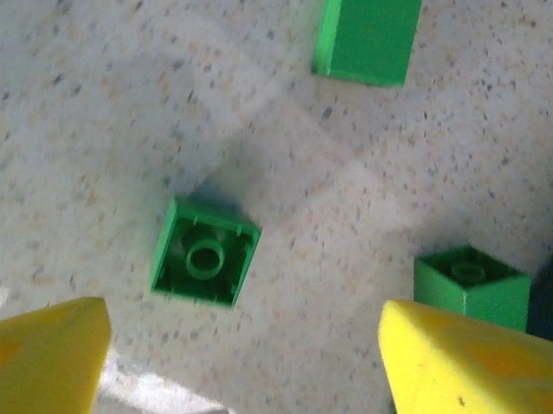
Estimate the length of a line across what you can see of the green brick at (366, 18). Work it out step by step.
Physical size: about 3.4 cm
Opposite edges: (322, 11), (416, 27)
Apparent size = sqrt((416 - 322)^2 + (27 - 11)^2) = 95 px
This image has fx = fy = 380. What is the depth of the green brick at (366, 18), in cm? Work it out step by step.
Depth = focal length * physical size / apparent size = 380 * 3.4 / 95 = 13.6 cm
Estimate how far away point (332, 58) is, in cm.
13.5
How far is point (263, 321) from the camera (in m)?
0.171
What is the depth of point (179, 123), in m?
0.144
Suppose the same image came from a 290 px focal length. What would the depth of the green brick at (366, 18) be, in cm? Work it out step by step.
Depth = focal length * physical size / apparent size = 290 * 3.4 / 95 = 10.4 cm
